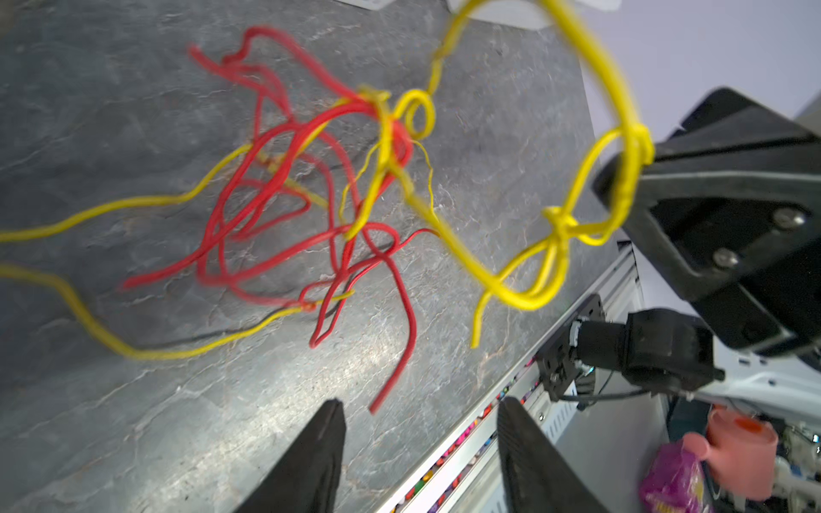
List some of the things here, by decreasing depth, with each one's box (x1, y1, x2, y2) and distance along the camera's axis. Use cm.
- pink watering can: [683, 408, 778, 501], 57.0 cm
- magenta plastic bag: [639, 442, 713, 513], 51.2 cm
- red cord: [124, 27, 435, 413], 19.0 cm

